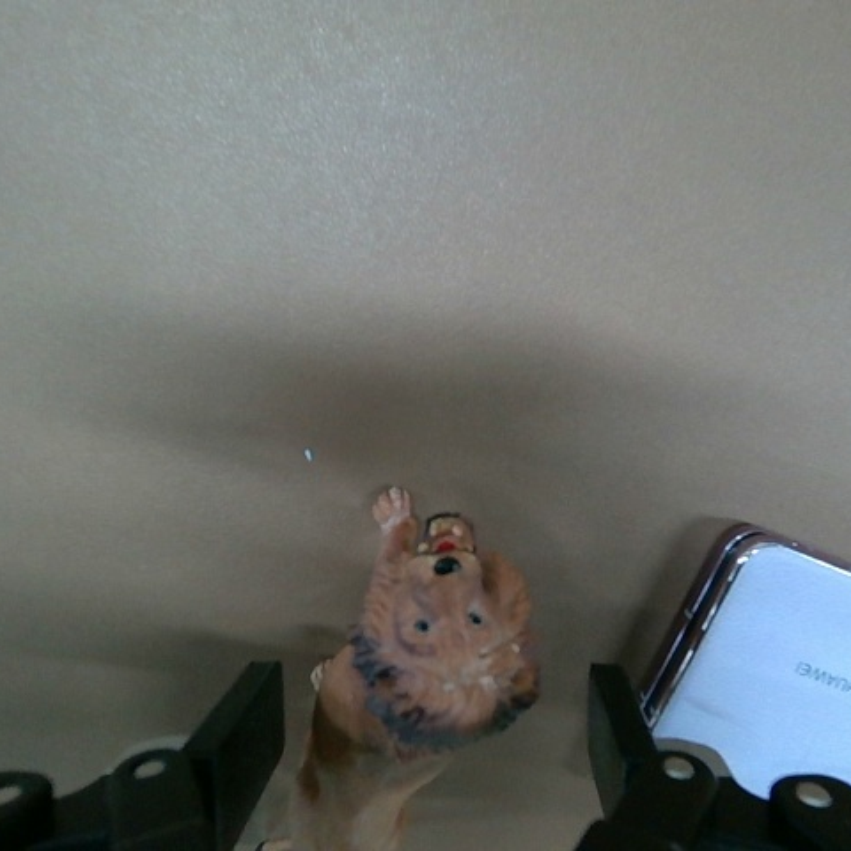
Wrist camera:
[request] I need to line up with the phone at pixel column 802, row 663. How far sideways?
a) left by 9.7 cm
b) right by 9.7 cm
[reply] b
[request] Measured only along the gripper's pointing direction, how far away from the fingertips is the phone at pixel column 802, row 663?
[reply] 1.8 cm
